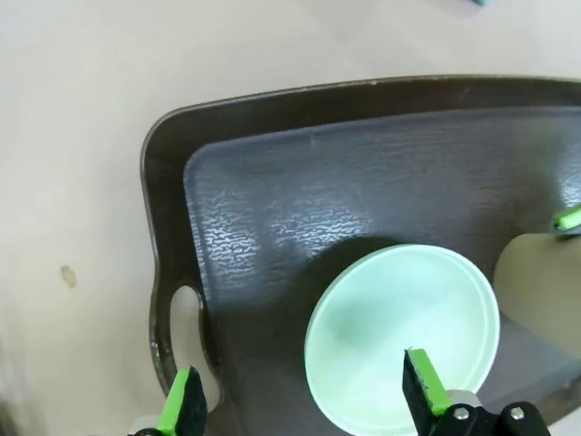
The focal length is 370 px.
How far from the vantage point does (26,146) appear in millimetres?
191

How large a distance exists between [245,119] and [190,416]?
0.527 feet

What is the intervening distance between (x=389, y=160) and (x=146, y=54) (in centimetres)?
17.3

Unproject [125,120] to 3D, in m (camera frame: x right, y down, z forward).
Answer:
(-0.099, -0.060, 0.205)

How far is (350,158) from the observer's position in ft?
0.782

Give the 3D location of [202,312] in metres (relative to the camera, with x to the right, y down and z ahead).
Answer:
(-0.053, 0.057, 0.215)

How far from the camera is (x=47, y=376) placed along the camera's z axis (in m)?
0.195

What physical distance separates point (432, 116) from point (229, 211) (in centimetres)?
15.9

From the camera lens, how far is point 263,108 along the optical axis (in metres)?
0.209

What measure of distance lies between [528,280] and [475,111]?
5.26 inches

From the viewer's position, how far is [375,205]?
0.789ft

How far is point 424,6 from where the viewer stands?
0.836 ft

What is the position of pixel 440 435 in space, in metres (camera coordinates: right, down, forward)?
(0.042, 0.059, 0.085)

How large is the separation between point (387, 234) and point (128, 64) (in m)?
0.200

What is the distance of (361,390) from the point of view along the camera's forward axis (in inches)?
7.72

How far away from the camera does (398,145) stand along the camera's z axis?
247mm

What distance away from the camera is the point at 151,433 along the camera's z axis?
0.301 ft

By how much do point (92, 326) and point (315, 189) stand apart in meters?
0.166
